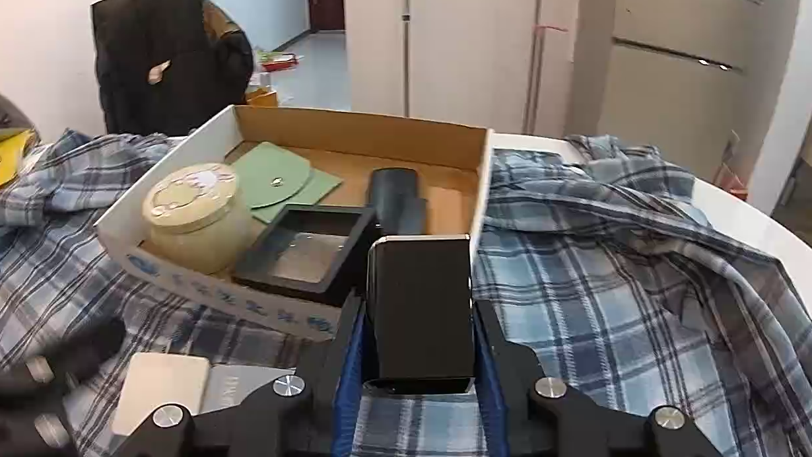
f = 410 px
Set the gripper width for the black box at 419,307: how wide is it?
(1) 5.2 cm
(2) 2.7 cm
2
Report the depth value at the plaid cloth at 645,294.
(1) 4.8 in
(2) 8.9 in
2
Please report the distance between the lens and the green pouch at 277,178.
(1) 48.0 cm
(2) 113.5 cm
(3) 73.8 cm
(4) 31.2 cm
4
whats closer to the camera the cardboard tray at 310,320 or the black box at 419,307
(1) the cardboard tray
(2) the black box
2
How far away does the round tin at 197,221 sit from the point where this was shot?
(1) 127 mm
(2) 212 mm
2
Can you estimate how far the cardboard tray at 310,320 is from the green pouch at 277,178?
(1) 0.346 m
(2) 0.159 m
2
